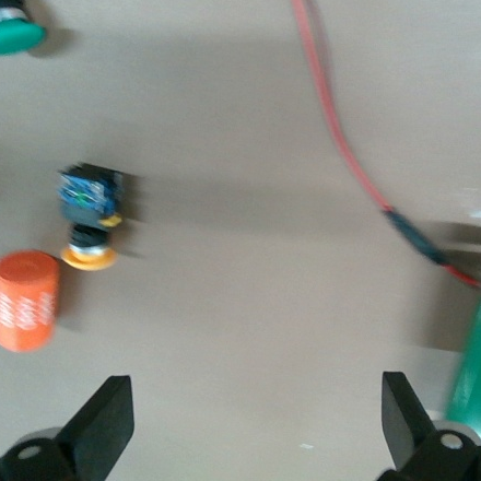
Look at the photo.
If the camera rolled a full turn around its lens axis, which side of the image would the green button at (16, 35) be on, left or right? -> left
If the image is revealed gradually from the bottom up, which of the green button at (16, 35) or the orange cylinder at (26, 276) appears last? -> the green button
